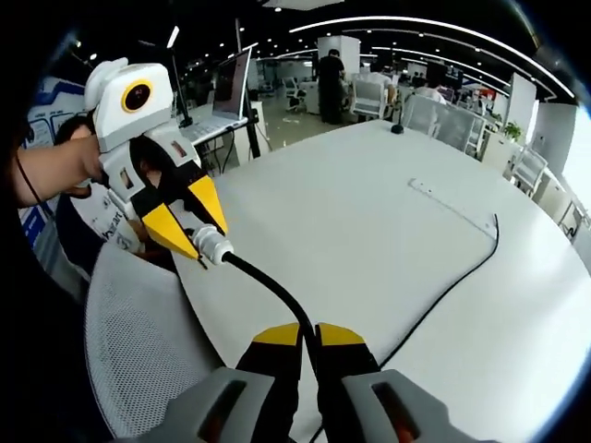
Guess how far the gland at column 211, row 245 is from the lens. Maybe 12.0 centimeters.
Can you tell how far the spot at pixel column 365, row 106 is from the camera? About 237.8 centimeters.
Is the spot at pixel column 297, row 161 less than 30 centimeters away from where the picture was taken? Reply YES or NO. NO
